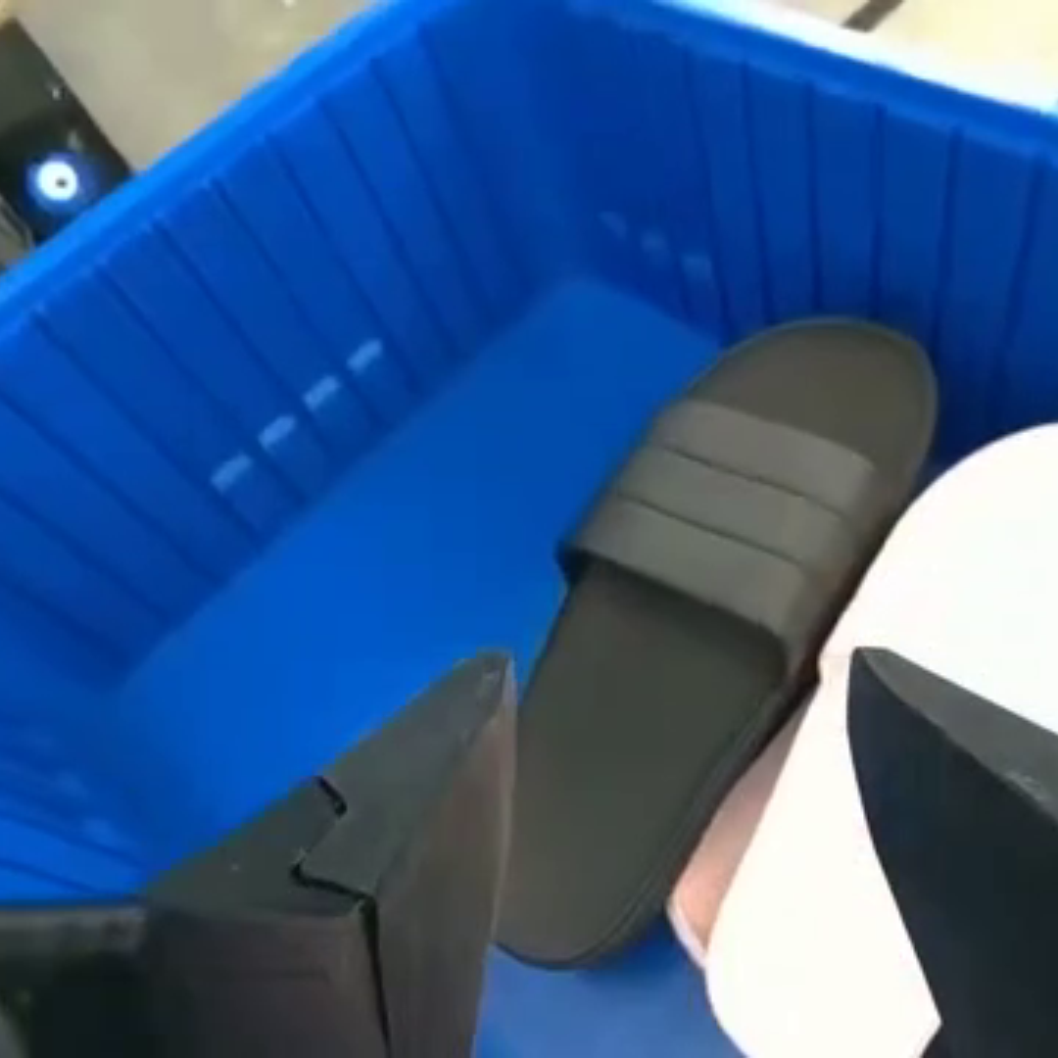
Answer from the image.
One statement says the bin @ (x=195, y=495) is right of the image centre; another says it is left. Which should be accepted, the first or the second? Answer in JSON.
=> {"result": "the second"}
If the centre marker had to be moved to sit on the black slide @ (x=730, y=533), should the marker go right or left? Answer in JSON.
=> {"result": "right"}
